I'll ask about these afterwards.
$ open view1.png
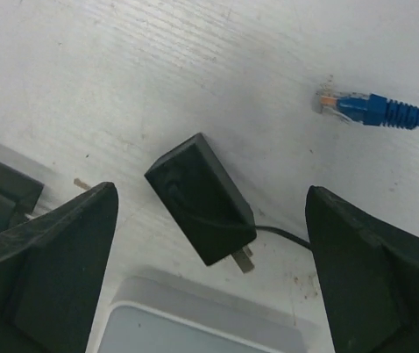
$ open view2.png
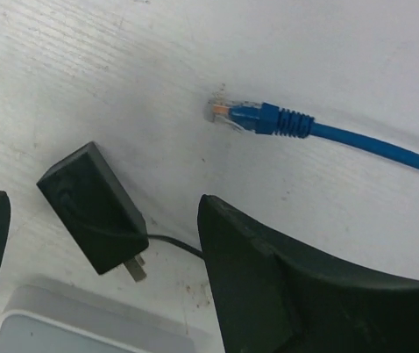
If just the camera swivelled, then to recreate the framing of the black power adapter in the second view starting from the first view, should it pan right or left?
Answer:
right
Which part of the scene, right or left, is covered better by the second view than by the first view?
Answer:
right
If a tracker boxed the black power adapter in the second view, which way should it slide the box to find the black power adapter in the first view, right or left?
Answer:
right
